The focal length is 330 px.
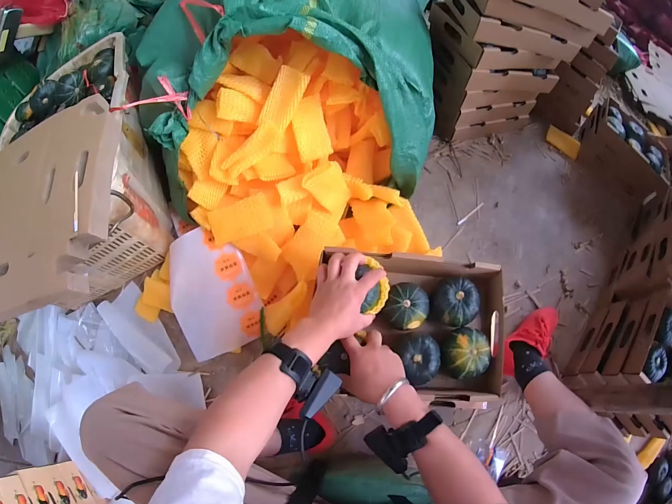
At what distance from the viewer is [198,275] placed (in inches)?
24.95

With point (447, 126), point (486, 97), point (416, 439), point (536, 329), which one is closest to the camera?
point (416, 439)

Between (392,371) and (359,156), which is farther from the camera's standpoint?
(359,156)

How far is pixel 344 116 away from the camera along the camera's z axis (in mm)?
627

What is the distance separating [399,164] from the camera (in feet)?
1.92

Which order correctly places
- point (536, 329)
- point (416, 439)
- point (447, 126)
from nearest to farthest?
point (416, 439) → point (536, 329) → point (447, 126)

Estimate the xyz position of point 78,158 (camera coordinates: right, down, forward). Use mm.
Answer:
(-386, -154, 363)

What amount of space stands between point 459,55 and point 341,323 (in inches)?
25.98

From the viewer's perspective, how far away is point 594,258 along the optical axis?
28.78 inches

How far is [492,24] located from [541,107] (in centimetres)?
44.1

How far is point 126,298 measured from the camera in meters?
0.70

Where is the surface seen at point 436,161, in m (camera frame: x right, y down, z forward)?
(0.270, -0.250, 0.829)

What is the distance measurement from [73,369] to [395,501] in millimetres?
805

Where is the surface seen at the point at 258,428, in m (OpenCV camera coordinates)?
(-0.085, 0.190, 0.308)

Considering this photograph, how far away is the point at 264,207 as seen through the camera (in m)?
0.59

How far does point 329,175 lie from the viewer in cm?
54.6

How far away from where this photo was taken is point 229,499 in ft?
0.68

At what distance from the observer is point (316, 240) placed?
59.9 cm

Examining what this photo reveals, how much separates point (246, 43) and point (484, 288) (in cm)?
69.4

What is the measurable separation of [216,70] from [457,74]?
540 mm

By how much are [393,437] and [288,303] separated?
32.3 centimetres

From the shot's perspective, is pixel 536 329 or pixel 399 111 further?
pixel 536 329

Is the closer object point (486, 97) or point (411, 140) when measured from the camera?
point (411, 140)
